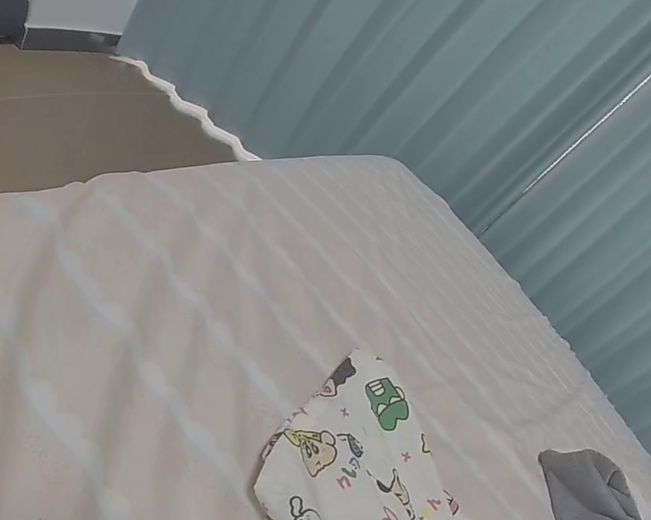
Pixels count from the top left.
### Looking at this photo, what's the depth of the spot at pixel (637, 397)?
51 inches

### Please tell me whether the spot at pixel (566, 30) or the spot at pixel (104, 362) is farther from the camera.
The spot at pixel (566, 30)

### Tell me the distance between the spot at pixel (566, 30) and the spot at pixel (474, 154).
19 inches

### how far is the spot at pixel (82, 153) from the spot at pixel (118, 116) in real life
13 inches

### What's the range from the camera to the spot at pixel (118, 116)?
57 inches

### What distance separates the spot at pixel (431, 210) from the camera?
42 inches

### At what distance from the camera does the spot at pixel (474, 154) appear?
53 inches

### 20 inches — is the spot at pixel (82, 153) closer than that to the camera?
No

